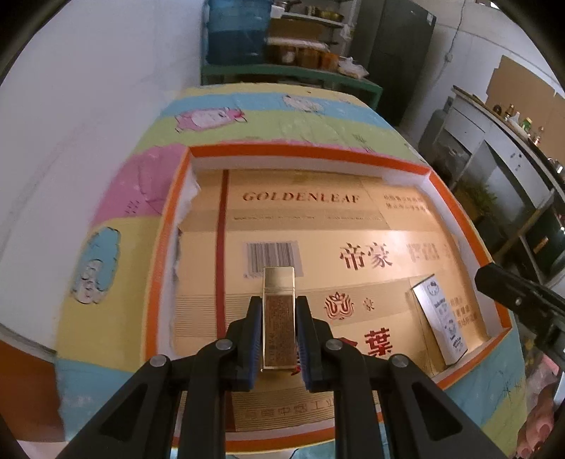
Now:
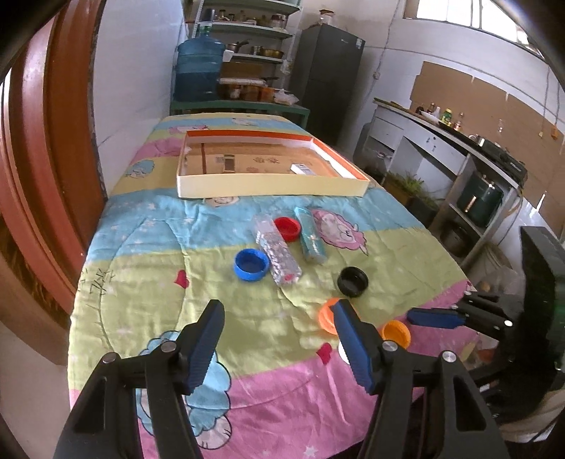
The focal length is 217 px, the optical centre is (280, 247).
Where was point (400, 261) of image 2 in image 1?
out of view
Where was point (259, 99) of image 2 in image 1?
[320, 66]
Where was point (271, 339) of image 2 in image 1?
out of view
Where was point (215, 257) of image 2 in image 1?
out of view
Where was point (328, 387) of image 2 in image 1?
out of view
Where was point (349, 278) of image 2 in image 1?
out of view
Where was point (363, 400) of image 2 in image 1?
out of view
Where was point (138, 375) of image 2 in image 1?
on the gripper
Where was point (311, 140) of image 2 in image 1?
[427, 175]
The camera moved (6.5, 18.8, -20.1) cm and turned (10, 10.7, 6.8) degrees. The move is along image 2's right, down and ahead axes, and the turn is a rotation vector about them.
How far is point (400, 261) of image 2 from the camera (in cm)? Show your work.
Same point in image 1: out of view, so can't triangulate
Depth by eye ~ 24.9 cm
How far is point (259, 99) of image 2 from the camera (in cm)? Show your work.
Same point in image 1: (320, 66)
Lens distortion: too large to triangulate
Depth by eye ~ 106.8 cm
